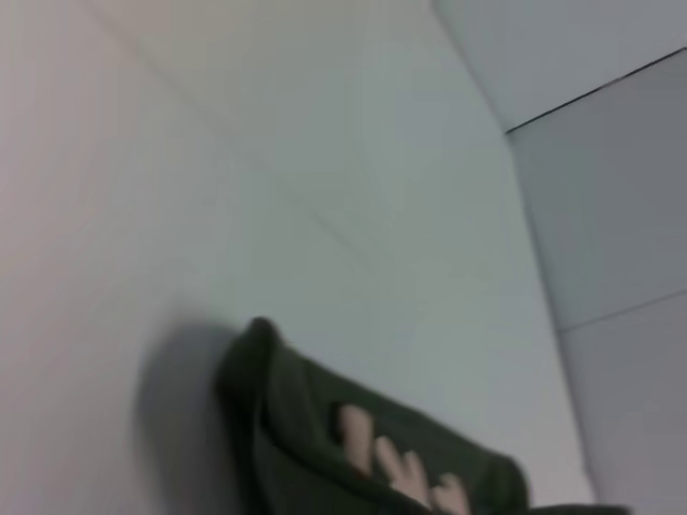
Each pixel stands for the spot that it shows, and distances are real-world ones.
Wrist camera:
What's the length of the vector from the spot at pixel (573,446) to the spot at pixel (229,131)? 0.661 m
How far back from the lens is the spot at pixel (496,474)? 0.444 m
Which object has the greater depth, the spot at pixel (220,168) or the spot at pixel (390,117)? The spot at pixel (390,117)
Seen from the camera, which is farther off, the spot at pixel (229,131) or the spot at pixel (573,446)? The spot at pixel (573,446)
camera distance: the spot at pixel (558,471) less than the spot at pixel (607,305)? Yep
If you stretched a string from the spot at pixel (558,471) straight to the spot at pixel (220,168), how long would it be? 0.556 m
